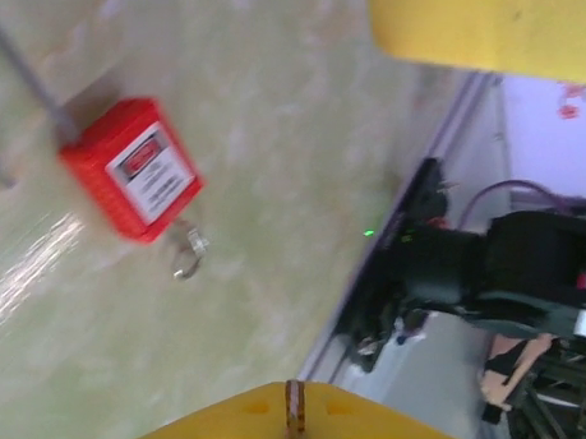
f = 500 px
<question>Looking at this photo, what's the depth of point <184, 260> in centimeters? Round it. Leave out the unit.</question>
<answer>24</answer>
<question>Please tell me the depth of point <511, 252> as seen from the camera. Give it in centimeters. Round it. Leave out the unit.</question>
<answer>35</answer>
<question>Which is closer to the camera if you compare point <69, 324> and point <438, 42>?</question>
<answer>point <438, 42></answer>
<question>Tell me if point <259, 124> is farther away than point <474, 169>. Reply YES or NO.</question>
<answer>NO</answer>
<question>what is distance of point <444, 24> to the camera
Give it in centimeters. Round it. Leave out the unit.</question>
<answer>7</answer>
